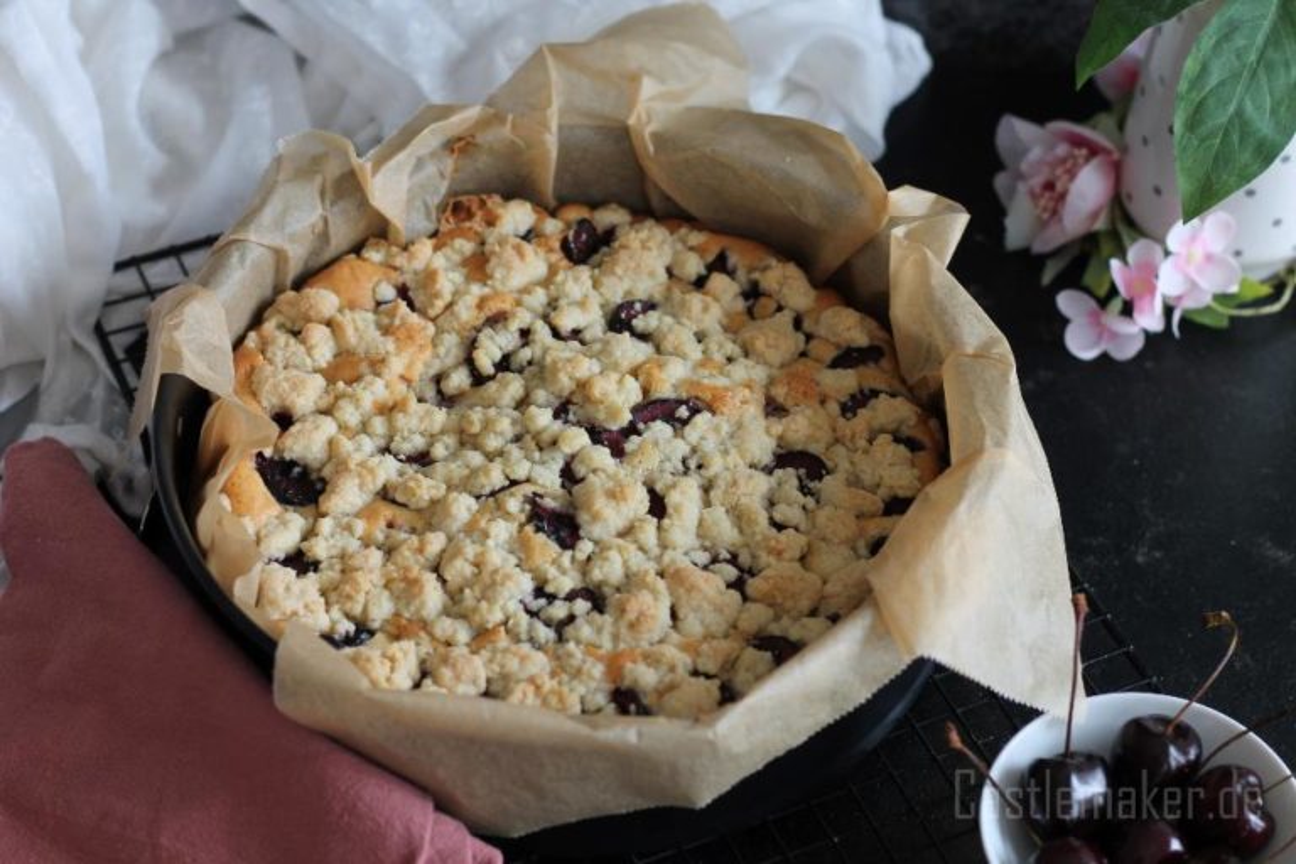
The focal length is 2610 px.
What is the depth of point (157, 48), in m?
1.032
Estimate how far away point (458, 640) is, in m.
0.837
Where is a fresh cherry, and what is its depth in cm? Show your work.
Position in the image: (1069, 772)
Endpoints: (1062, 836), (1082, 594)
Size in the image = sqrt((1082 - 1062)^2 + (836 - 594)^2) = 243 px
Actual size: about 7.4 cm
Distance from the camera = focal length * actual size / size in the image = 2610 * 7.4 / 243 = 79.5 cm
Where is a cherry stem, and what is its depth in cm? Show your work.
Position in the image: (1075, 657)
Endpoints: (1069, 758), (1080, 593)
Size in the image = sqrt((1080 - 1069)^2 + (758 - 593)^2) = 165 px
Actual size: about 5.1 cm
Distance from the camera = focal length * actual size / size in the image = 2610 * 5.1 / 165 = 80.7 cm
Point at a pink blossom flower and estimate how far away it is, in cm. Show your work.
Position in the image: (1052, 181)
Endpoints: (1045, 252), (1058, 122)
Size in the image = sqrt((1058 - 1045)^2 + (252 - 122)^2) = 131 px
Actual size: about 5.3 cm
Distance from the camera = focal length * actual size / size in the image = 2610 * 5.3 / 131 = 105.6 cm
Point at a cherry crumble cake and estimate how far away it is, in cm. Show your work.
Position in the image: (571, 459)
Endpoints: (247, 459), (940, 464)
Size in the image = sqrt((940 - 247)^2 + (464 - 459)^2) = 693 px
Actual size: about 23.7 cm
Distance from the camera = focal length * actual size / size in the image = 2610 * 23.7 / 693 = 89.3 cm
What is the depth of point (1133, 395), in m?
1.018
